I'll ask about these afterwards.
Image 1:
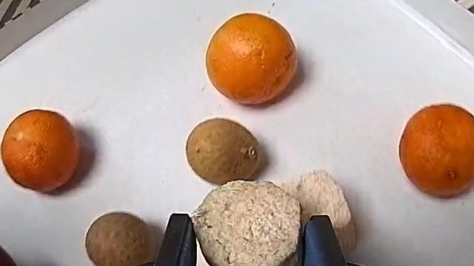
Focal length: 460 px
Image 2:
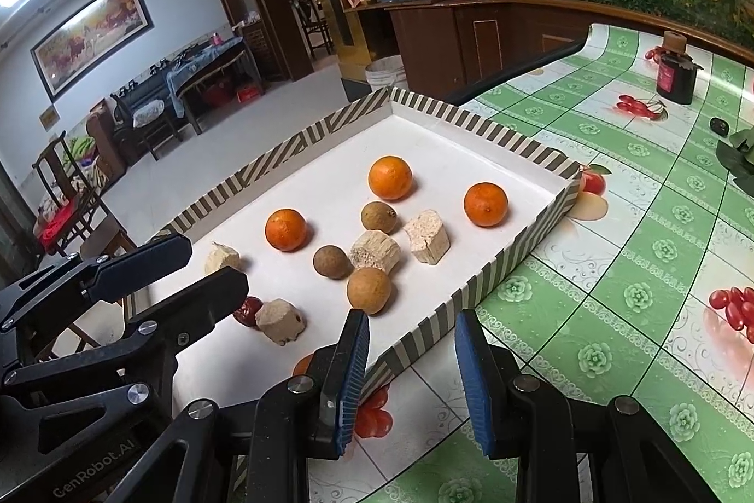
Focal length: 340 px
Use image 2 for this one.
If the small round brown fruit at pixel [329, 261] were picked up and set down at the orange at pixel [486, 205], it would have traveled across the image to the right.
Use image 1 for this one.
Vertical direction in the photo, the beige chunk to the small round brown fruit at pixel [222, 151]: up.
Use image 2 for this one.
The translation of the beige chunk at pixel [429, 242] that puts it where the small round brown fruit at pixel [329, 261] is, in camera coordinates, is 2.5 inches left, 0.5 inches down and 0.2 inches forward.
